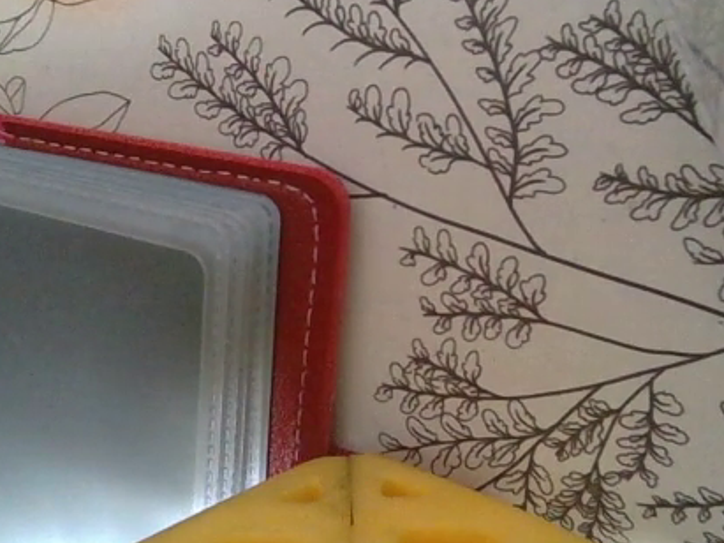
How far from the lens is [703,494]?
84mm

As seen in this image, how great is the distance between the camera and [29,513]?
0.353 feet

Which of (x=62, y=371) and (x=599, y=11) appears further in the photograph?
(x=62, y=371)

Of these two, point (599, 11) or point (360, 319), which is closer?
point (599, 11)

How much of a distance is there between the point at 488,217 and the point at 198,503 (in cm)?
5.6

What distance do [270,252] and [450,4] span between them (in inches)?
1.45

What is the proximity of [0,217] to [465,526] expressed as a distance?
7.0 cm

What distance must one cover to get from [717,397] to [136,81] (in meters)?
0.086

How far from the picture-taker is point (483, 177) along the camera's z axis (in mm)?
83

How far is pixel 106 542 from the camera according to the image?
0.105 meters

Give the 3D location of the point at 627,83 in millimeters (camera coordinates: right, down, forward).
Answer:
(29, -20, 74)

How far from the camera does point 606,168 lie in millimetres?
77

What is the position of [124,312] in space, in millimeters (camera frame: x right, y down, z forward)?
(-31, 5, 88)

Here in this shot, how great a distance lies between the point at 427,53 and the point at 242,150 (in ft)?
0.095

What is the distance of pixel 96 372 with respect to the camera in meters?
0.092

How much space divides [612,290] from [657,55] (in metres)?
0.027

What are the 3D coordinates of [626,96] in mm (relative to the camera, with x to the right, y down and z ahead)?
(29, -19, 74)

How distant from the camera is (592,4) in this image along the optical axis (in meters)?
0.073

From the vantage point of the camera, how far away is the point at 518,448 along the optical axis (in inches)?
3.60

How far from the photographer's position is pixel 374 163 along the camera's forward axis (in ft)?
0.285

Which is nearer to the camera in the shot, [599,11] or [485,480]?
[599,11]
